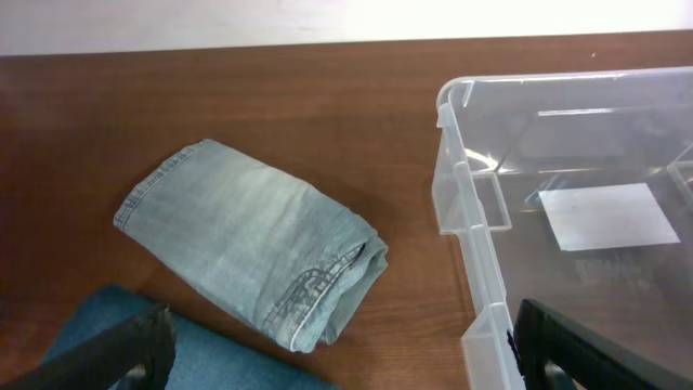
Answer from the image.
A hand reaching in from which edge of the photo is less likely to knock the container located at column 474, row 234, left or right?
Left
Turn this picture through a full turn: is the white label located at column 606, row 215 then on the left or right of it?
Right
If the two vertical halves of the frame changed places, would the white label located at column 606, row 215 be found to the left of the centre line?
Yes
